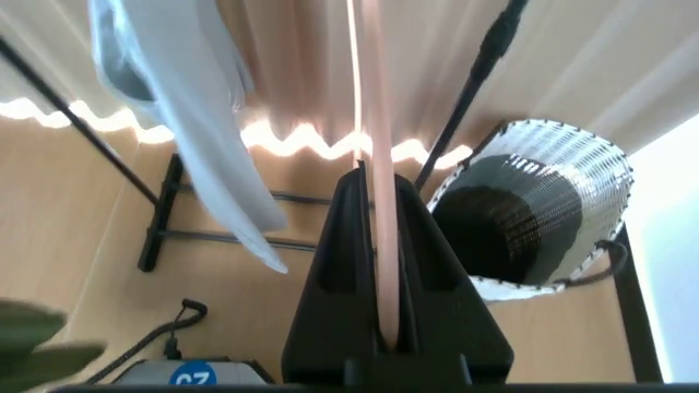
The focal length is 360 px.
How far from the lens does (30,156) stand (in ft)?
3.65

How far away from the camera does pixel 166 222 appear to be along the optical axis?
1099 mm

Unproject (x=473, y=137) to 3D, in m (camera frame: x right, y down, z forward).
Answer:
(0.413, -0.209, 1.168)

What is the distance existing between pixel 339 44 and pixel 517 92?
0.51m

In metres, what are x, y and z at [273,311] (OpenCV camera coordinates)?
(-0.216, 0.322, 1.026)

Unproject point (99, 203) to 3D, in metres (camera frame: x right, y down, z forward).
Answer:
(-0.776, 0.009, 1.096)

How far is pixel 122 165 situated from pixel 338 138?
665 millimetres

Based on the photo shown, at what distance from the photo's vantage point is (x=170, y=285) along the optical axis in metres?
1.03

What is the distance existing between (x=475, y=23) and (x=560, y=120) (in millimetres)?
497

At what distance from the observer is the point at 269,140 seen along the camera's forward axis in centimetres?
120.4

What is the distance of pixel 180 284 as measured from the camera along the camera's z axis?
103.6cm

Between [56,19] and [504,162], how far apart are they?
1.16m

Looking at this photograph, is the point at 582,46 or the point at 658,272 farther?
the point at 658,272

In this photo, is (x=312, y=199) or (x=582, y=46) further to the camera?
(x=312, y=199)

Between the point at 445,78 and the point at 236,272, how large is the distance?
803 millimetres

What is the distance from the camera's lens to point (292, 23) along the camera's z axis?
2.576 ft

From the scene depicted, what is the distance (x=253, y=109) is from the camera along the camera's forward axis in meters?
1.09

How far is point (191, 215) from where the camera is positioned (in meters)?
1.11

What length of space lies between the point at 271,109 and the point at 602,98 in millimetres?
952

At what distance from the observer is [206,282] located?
1044mm
